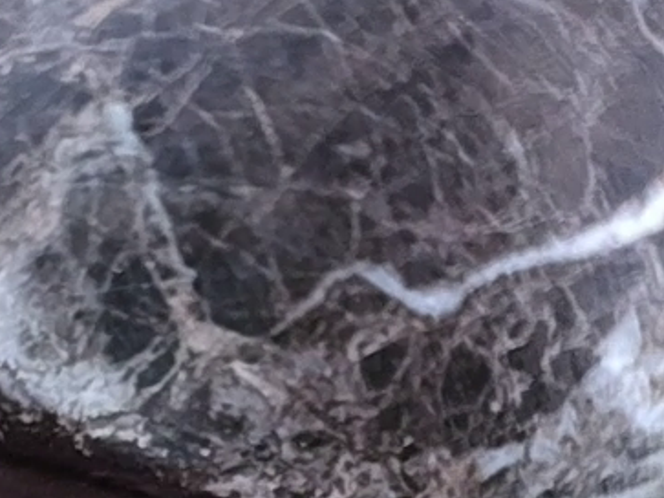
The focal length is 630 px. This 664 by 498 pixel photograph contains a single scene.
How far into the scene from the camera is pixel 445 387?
0.087 metres

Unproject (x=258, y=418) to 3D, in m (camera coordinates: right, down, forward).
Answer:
(-0.010, 0.025, 0.089)

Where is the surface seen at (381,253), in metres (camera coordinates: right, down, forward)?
(0.007, 0.001, 0.086)

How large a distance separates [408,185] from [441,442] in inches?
1.45

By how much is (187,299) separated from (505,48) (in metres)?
0.058

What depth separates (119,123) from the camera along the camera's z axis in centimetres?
8.6

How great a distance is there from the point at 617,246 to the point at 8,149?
9.2 cm

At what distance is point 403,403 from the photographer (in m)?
0.088

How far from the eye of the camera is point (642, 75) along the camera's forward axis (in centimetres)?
8.2

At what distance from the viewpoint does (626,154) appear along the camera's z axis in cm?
8.3

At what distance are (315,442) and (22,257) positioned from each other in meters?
0.053

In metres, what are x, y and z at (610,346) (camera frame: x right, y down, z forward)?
(0.041, 0.013, 0.085)

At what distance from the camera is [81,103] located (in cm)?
8.6

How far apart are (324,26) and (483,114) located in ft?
0.081

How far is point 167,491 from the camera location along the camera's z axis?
0.299ft

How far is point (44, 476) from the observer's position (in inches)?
3.56

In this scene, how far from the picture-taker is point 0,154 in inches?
3.46

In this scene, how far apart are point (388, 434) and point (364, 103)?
0.153 ft
